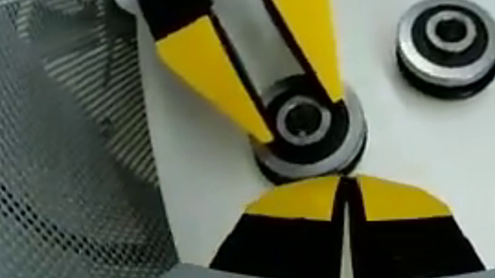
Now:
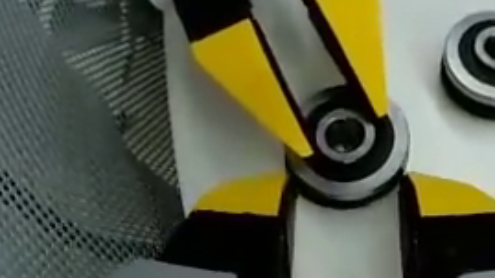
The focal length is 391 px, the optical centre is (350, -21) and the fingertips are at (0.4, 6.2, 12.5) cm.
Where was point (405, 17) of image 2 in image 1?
[361, 1]
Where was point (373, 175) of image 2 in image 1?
[330, 156]
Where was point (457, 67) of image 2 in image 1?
[409, 50]
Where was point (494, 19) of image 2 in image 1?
[445, 4]
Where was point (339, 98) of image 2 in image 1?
[297, 86]
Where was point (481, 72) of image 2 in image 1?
[432, 54]
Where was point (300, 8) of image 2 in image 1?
[258, 2]
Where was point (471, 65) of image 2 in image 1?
[424, 48]
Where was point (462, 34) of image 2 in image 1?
[415, 18]
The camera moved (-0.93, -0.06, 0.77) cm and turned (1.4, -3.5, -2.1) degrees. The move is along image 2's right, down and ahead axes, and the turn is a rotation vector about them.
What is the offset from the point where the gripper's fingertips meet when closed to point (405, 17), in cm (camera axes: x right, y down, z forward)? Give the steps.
Match in image 1: (361, 1)
Lens distortion: small
With the camera's turn undone = (361, 1) rotated by (-1.4, 3.5, 2.1) degrees = (384, 12)
Disparity in x = 384 - 405 = -21 px
Pixels from centre = 384 - 350 = 34 px
Depth = (focal length × move right - pixels from centre × move ahead) / disparity = (391 × (-0.93) - 34 × 0.77) / (-21) = (-363.63 - 26.18) / (-21) = -389.81 / (-21) = 18.6 cm
Right of the camera = (x - centre x) × depth / focal length = (405 - 350) × 18.6 / 391 = 2.6 cm
Down from the camera = (y - centre y) × depth / focal length = (17 - (-21)) × 18.6 / 391 = 1.8 cm
From the fingertips = (right, down, depth) - fingertips = (2.6, 1.8, 18.6) - (0.4, 6.2, 12.5) = (2.2, -4.4, 6.1) cm
Is that point where the fingertips would close? no
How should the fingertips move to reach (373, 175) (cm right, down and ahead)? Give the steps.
Match in image 1: (330, 156)
Lens distortion: too large to triangulate
Estimated depth ≈ 11.5 cm
Right of the camera ≈ 0.7 cm
Down from the camera ≈ 6.3 cm
From the fingertips = (right, down, depth) - fingertips = (0.7, 6.3, 11.5) - (0.4, 6.2, 12.5) = (0.3, 0.1, -1.0) cm
Is that point where the fingertips would close? yes
